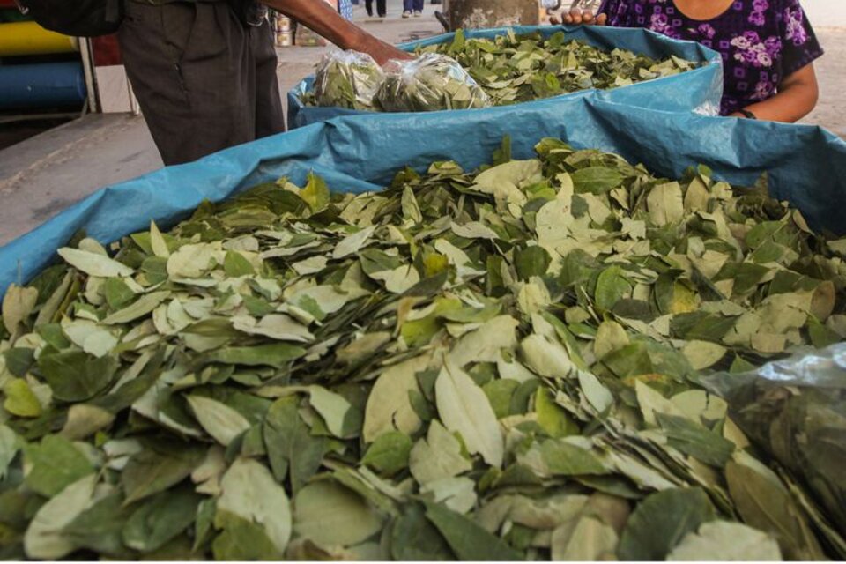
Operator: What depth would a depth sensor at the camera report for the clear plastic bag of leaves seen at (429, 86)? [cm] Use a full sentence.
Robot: Relative to the camera, the clear plastic bag of leaves seen at (429, 86) sits at a depth of 212 centimeters.
